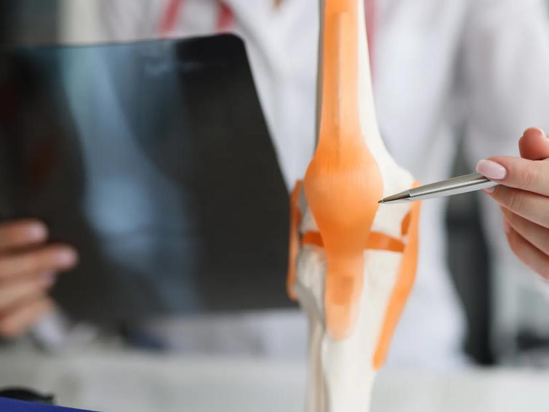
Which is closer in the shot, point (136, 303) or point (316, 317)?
point (316, 317)

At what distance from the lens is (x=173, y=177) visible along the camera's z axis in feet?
1.13

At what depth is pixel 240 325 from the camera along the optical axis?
1.73ft

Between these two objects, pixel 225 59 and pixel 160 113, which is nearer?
pixel 225 59

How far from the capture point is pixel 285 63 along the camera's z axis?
0.43m

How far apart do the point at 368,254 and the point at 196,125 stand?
0.39ft

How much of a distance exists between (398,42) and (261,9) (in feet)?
0.38

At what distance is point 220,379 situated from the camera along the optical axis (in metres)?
0.41

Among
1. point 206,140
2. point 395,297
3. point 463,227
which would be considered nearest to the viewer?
point 395,297

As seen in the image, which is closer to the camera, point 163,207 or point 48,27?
point 163,207

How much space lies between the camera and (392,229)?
24 centimetres

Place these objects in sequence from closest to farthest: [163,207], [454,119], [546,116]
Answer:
[163,207]
[546,116]
[454,119]

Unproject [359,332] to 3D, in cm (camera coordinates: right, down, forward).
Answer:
(4, 5, 25)

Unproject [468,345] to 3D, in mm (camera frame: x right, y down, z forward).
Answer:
(372, 269, 1110)

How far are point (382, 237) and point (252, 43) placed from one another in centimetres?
24

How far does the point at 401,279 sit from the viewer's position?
0.81 ft

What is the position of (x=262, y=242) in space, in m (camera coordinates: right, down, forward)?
(-0.01, 0.02, 0.36)

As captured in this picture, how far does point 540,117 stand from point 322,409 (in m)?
0.31

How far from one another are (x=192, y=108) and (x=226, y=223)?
9cm

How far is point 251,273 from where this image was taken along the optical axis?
0.38 metres

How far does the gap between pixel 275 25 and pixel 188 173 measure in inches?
6.5

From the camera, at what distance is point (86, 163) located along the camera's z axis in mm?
365

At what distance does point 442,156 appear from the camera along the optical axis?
1.72ft
